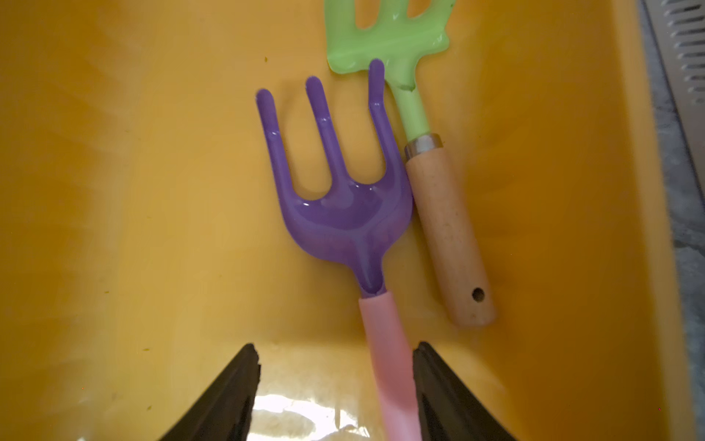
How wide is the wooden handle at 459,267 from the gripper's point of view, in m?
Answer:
About 0.022 m.
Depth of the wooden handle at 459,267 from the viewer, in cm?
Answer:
Close to 11.7 cm.
